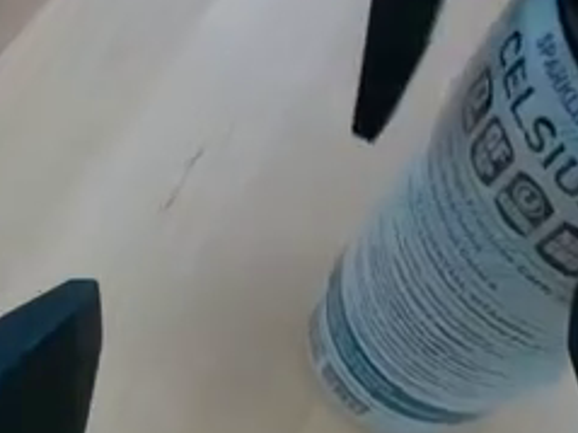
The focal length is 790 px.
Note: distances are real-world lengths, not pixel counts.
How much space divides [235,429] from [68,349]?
0.444 ft

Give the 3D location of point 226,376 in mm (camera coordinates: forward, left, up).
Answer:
(224, 18, -45)

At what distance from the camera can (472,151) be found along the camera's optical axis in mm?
119

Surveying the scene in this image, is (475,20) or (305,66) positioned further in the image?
(475,20)

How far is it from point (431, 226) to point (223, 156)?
126 mm

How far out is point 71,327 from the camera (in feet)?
0.298

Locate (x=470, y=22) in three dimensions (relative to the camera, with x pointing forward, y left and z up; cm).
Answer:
(29.6, -6.8, 7.3)

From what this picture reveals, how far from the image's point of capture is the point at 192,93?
0.259 metres

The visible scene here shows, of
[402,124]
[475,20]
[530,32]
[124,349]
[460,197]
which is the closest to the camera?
[530,32]

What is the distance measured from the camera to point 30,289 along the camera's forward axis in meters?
0.222

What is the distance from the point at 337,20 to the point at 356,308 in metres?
0.141

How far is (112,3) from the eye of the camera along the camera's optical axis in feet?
0.875

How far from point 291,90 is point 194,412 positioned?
0.112 meters

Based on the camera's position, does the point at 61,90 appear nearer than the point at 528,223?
No

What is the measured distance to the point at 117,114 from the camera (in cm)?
25.0

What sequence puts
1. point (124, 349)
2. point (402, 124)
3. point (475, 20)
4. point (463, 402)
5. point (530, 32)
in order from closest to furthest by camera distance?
point (530, 32) → point (463, 402) → point (124, 349) → point (402, 124) → point (475, 20)

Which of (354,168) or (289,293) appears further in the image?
(354,168)

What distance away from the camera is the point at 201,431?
0.216m

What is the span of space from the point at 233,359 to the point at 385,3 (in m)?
0.134

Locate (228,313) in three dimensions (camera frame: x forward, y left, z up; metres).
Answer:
(0.231, 0.018, -0.028)

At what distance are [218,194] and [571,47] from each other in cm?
16.1

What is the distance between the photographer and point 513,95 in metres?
0.107

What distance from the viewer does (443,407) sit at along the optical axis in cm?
17.5
